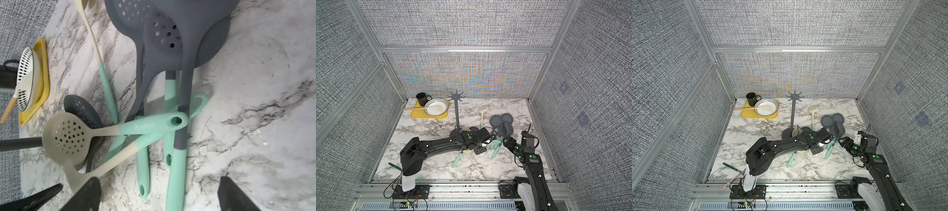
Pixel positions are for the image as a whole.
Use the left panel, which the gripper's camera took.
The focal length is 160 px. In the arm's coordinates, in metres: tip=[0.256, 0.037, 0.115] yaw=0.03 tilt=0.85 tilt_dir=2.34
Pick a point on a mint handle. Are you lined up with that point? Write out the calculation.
Mint handle: at (173, 206)
Where the gripper would land if lowered vertically: (220, 155)
Gap right in the picture ≈ -0.056 m
Gap up in the picture ≈ -0.062 m
Picture right, in the arm's axes = (cos(yaw), sin(yaw)) = (cos(0.03), sin(0.03)) = (1.000, 0.030)
Picture up, in the arm's axes = (-sin(yaw), cos(yaw)) = (-0.030, 1.000)
Move = gap right · picture right + gap up · picture up = -0.056 · (1.000, 0.030) + (-0.062) · (-0.030, 1.000) = (-0.054, -0.064) m
Goal = tip + move = (0.256, 0.037) + (-0.054, -0.064) = (0.202, -0.027) m
Length of the move = √((-0.054)² + (-0.064)²) = 0.084 m
Lined up (within 0.02 m)? 0.084 ≥ 0.02, so no
